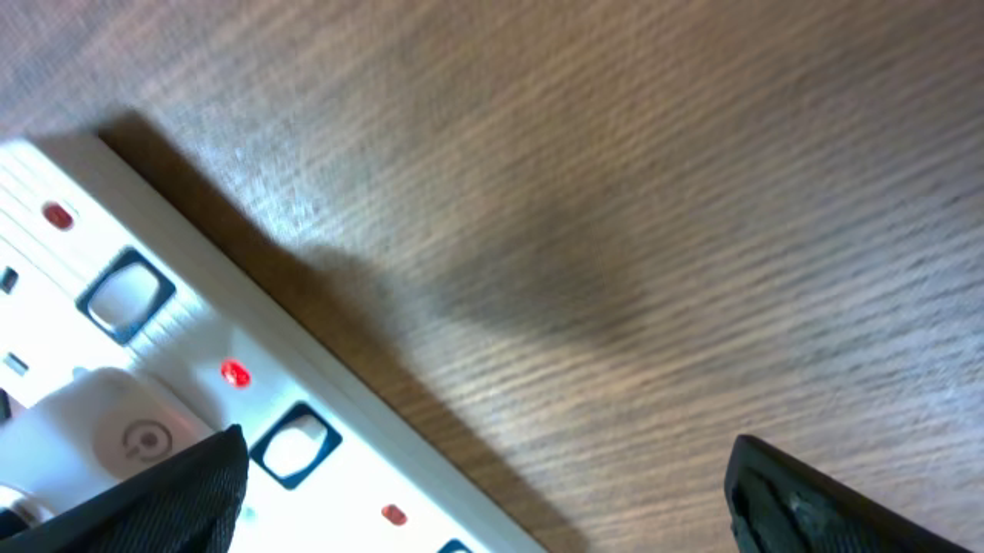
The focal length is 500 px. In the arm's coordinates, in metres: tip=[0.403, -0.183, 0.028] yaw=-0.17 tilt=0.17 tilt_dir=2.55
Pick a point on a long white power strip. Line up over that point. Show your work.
Long white power strip: at (86, 220)
Spot straight below the gripper: (509, 362)
Gap right in the picture ≈ -0.093 m
Gap up in the picture ≈ 0.039 m
Picture right, in the arm's axes = (cos(yaw), sin(yaw)) = (cos(-0.17), sin(-0.17)) = (0.986, -0.169)
Picture up, in the arm's axes = (-sin(yaw), cos(yaw)) = (0.169, 0.986)
Move = gap right × picture right + gap up × picture up = -0.093 × (0.986, -0.169) + 0.039 × (0.169, 0.986) = (-0.085, 0.054) m
Target = tip + move = (0.403, -0.183) + (-0.085, 0.054) = (0.318, -0.129) m
Length of the move = √((-0.085)² + 0.054²) = 0.101 m
Lined up already (within 0.02 m)? 0.101 ≥ 0.02, so no
